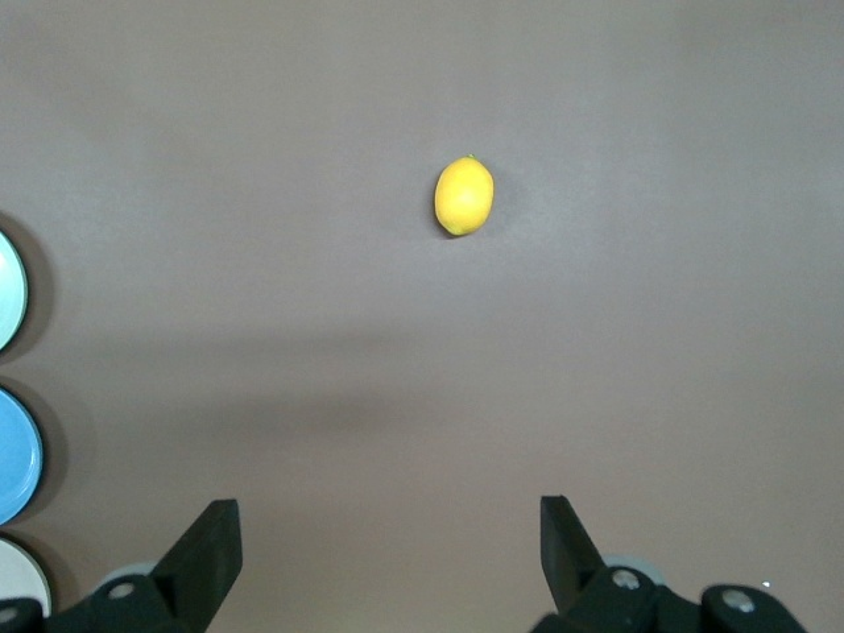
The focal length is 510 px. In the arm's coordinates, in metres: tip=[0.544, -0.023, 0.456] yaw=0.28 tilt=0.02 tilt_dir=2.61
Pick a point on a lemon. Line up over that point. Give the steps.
Lemon: at (464, 185)
Spot straight below the gripper: (418, 331)
Gap right in the picture ≈ 0.052 m
Gap up in the picture ≈ 0.162 m
Picture right, in the arm's axes = (cos(yaw), sin(yaw)) = (cos(0.28), sin(0.28)) = (0.961, 0.276)
Picture up, in the arm's axes = (-sin(yaw), cos(yaw)) = (-0.276, 0.961)
Move = gap right × picture right + gap up × picture up = 0.052 × (0.961, 0.276) + 0.162 × (-0.276, 0.961) = (0.005, 0.170) m
Goal = tip + move = (0.544, -0.023) + (0.005, 0.170) = (0.549, 0.147) m
Distance to move = √(0.005² + 0.170²) = 0.170 m
Already lined up (within 0.02 m)? 0.170 ≥ 0.02, so no
